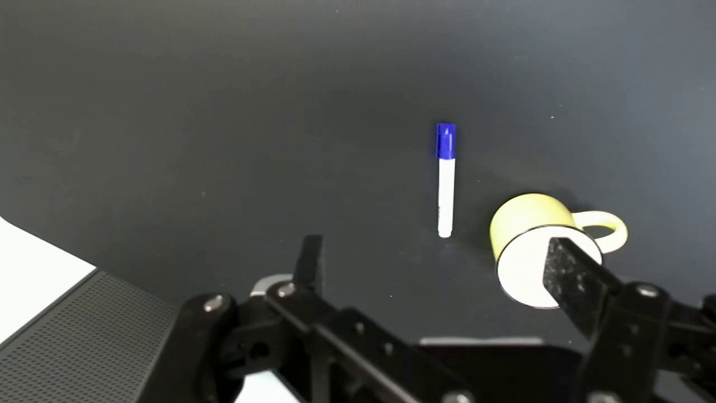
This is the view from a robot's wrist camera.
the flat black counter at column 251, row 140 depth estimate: 47.1cm
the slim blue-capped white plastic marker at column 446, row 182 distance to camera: 44.5cm
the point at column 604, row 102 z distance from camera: 40.0cm
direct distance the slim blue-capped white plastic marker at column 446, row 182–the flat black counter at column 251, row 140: 22.4cm
